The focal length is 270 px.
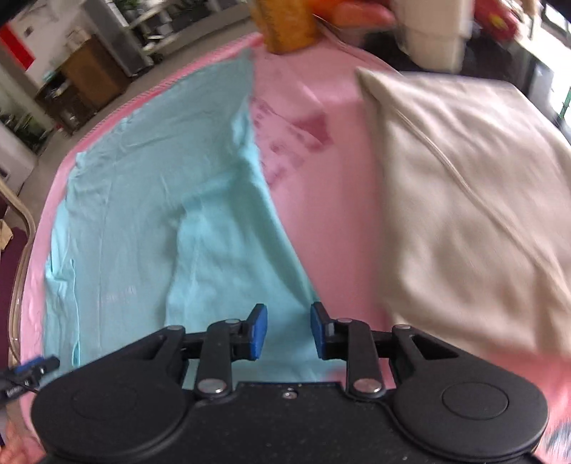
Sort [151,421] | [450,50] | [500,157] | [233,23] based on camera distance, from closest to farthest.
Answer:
[151,421] → [500,157] → [450,50] → [233,23]

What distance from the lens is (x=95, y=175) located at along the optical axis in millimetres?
324

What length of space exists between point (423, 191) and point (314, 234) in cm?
8.0

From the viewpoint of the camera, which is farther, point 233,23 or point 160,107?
point 233,23

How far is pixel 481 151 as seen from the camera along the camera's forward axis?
144mm

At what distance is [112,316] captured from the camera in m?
0.203

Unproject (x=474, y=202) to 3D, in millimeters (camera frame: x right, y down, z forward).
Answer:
(114, -28, 136)

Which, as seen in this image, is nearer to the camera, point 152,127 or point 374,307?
point 374,307

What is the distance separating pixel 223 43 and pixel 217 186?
180.6cm

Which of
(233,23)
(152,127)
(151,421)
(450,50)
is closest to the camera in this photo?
(151,421)

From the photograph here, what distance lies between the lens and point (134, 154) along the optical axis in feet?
0.994

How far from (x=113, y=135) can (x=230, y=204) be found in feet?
1.153

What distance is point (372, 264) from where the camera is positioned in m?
0.166

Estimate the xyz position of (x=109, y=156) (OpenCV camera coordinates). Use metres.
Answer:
(-0.287, -0.144, 0.331)

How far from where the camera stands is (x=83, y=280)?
0.229 meters

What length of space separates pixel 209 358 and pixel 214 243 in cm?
13.5

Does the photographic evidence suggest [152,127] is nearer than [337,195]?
No

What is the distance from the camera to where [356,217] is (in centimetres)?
18.2

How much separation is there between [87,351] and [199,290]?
156 mm

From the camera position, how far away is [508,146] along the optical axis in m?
0.139

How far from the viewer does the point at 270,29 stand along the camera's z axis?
27.9 cm

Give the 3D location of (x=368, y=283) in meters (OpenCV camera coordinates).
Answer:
(0.048, 0.022, 0.161)

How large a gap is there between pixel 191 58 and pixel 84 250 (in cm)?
179.1
